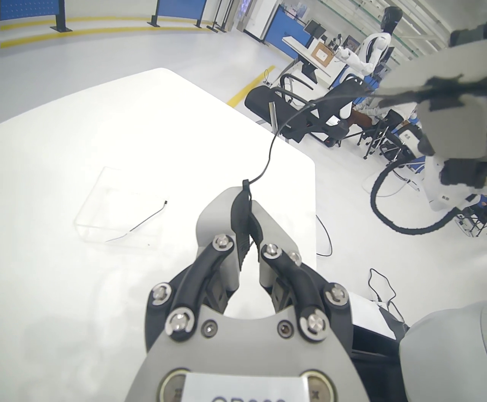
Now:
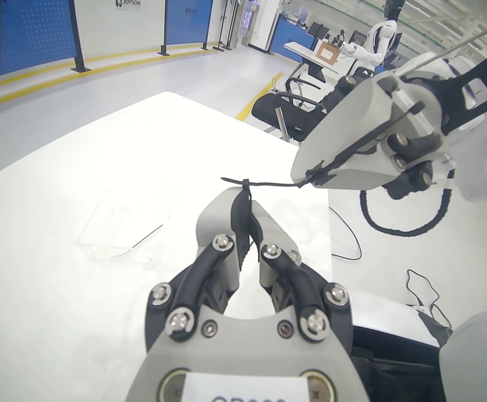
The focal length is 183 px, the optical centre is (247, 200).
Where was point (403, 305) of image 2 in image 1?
[367, 301]
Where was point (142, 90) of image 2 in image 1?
[127, 60]
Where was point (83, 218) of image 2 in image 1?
[74, 196]
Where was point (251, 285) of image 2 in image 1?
[246, 274]
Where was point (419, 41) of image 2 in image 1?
[406, 56]
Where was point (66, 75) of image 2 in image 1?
[44, 33]
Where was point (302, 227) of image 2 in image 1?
[291, 223]
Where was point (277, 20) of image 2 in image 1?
[276, 11]
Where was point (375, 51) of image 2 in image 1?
[367, 61]
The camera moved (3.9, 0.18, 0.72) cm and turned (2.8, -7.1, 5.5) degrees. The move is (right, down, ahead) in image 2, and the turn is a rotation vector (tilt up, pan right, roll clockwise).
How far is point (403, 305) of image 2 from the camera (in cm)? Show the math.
Same point in image 1: (367, 301)
Lens distortion: too large to triangulate
Estimated depth ≈ 66.3 cm
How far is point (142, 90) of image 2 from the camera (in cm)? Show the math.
Same point in image 1: (127, 60)
Lens distortion: too large to triangulate
Estimated depth ≈ 183.0 cm
